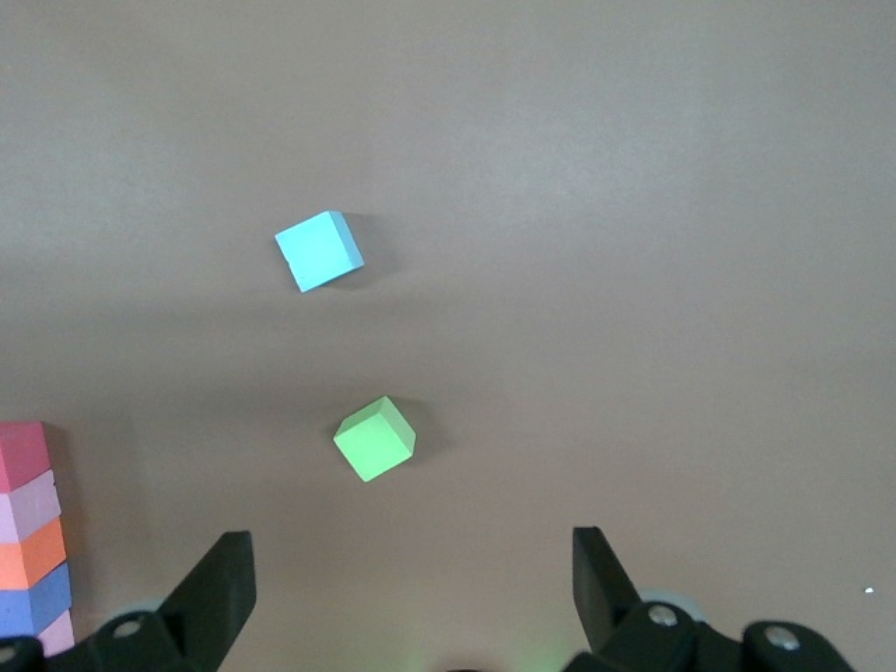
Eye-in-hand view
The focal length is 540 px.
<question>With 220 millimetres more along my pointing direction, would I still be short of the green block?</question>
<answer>yes</answer>
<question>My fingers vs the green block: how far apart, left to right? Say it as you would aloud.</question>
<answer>sixty-five millimetres left</answer>
